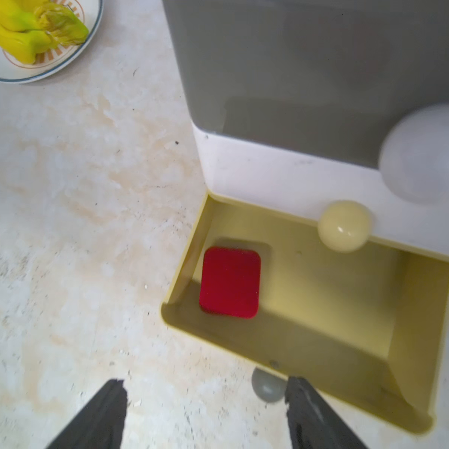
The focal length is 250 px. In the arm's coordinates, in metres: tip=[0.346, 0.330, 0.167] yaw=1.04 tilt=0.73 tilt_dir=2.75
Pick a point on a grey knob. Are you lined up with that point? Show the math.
Grey knob: at (267, 384)
Where the gripper would land if lowered vertically: (224, 343)
Error right in the picture ≈ 0.033 m
Error up in the picture ≈ -0.028 m
Picture right, in the arm's axes = (cos(yaw), sin(yaw)) = (cos(1.04), sin(1.04)) = (0.506, 0.862)
Picture up, in the arm's axes = (-sin(yaw), cos(yaw)) = (-0.862, 0.506)
Move = error right × picture right + error up × picture up = 0.033 × (0.506, 0.862) + (-0.028) × (-0.862, 0.506) = (0.041, 0.014) m
New position = tip + move = (0.346, 0.330) + (0.041, 0.014) = (0.387, 0.344) m
Length of the move = √(0.041² + 0.014²) = 0.043 m
Lined up (within 0.02 m)? 0.043 ≥ 0.02, so no
